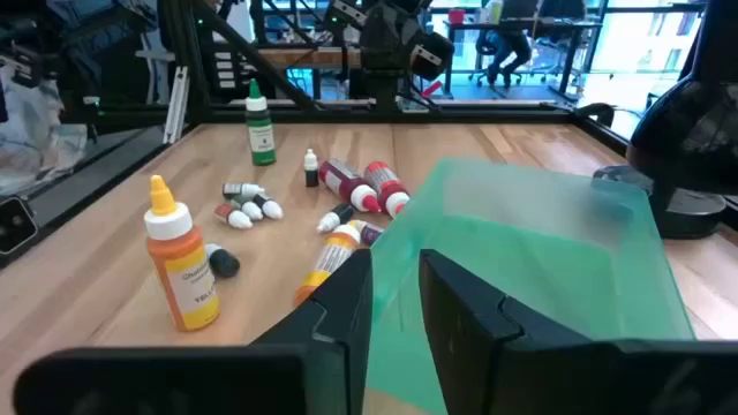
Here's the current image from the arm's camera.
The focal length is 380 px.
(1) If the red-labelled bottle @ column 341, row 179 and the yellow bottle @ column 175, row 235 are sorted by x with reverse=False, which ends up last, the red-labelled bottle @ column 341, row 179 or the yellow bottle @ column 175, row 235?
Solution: The red-labelled bottle.
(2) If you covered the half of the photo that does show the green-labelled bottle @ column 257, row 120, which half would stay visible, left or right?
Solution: Right.
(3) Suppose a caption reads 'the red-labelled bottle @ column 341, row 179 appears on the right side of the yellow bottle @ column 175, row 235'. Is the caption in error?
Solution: No.
